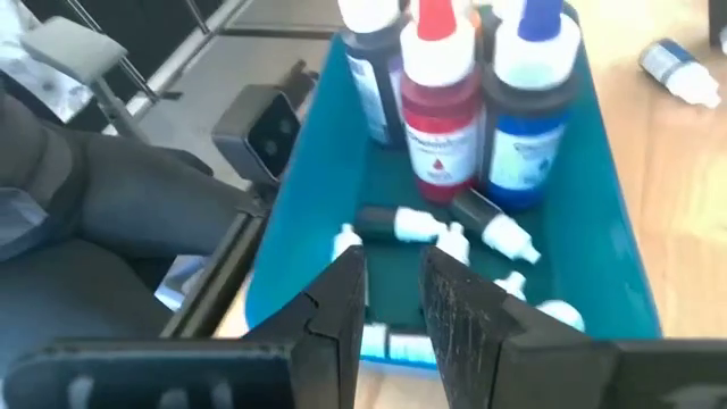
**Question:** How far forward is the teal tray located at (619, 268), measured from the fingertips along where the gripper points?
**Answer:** 0.8 cm

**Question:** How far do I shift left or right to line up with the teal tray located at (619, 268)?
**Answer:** Right by 7.4 cm

